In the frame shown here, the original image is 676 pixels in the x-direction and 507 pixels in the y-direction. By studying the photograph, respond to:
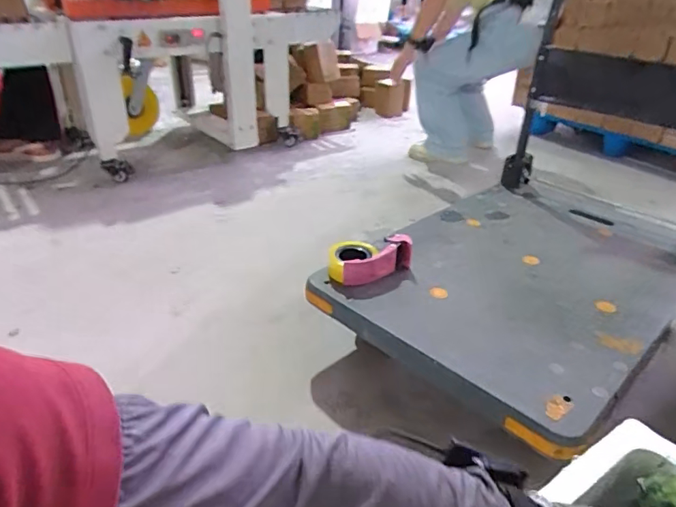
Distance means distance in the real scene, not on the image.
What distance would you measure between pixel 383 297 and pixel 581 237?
0.539 metres

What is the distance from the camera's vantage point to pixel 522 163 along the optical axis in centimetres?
133.7

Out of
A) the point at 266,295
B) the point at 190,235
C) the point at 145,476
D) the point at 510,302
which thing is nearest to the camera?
the point at 145,476

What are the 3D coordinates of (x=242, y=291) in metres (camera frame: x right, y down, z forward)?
(-0.236, 0.094, 1.247)

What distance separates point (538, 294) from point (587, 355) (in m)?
0.180

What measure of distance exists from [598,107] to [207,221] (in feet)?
3.532

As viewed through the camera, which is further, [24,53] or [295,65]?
[295,65]

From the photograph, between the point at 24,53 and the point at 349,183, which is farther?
the point at 349,183

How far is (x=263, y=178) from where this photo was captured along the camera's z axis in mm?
1786

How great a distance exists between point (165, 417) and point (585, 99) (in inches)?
46.67

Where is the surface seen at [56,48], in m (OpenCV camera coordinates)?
(-0.773, -0.562, 1.381)

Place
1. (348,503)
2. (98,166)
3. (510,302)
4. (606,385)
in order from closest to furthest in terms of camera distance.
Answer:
(348,503) < (606,385) < (510,302) < (98,166)

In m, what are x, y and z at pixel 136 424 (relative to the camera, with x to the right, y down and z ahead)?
(-0.090, 0.077, 0.226)

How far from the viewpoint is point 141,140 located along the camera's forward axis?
2.067 m

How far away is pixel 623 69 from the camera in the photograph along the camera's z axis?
1093mm

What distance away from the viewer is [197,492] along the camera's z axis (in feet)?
0.747

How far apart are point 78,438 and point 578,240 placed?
1.166m

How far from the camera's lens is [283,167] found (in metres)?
1.876

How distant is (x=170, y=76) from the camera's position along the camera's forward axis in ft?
7.610

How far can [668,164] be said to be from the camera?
2.006 meters

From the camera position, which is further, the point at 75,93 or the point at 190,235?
the point at 75,93

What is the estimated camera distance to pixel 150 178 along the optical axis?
167.4cm

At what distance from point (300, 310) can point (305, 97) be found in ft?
3.953
